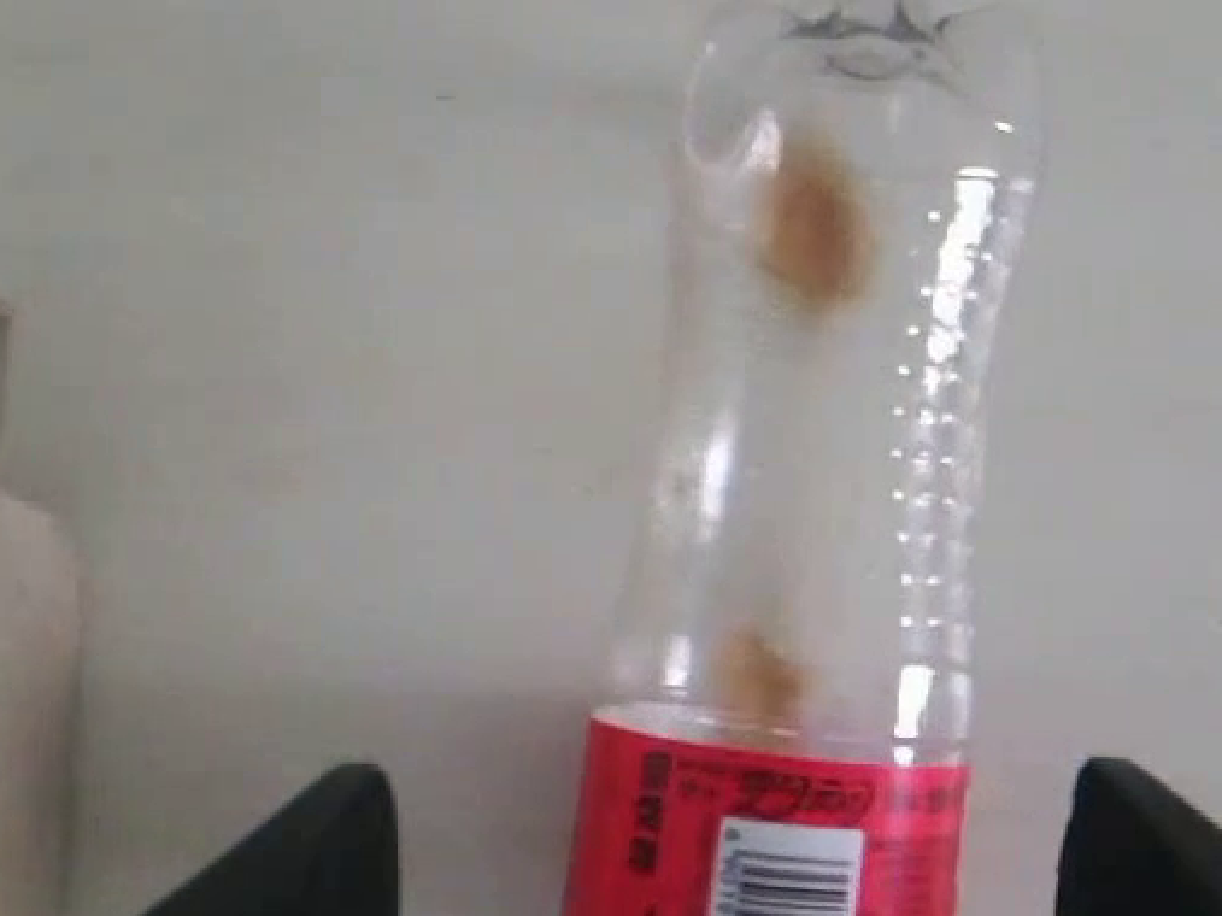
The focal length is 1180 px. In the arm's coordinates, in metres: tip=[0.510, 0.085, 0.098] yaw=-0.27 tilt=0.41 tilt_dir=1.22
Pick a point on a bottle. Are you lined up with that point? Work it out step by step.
Bottle: pixel (794, 724)
Where the gripper would land: (720, 774)
Error right in the picture ≈ 0.015 m
Error up in the picture ≈ 0.001 m
Picture right, in the arm's axes = (cos(yaw), sin(yaw)) = (cos(-0.27), sin(-0.27)) = (0.964, -0.267)
Picture up, in the arm's axes = (-sin(yaw), cos(yaw)) = (0.267, 0.964)
Move = error right · picture right + error up · picture up = 0.015 · (0.964, -0.267) + 0.001 · (0.267, 0.964) = (0.015, -0.003) m
Target = tip + move = (0.510, 0.085) + (0.015, -0.003) = (0.525, 0.082) m
Distance to move = √(0.015² + (-0.003)²) = 0.015 m
Lined up (within 0.02 m)? 0.015 < 0.02, so yes
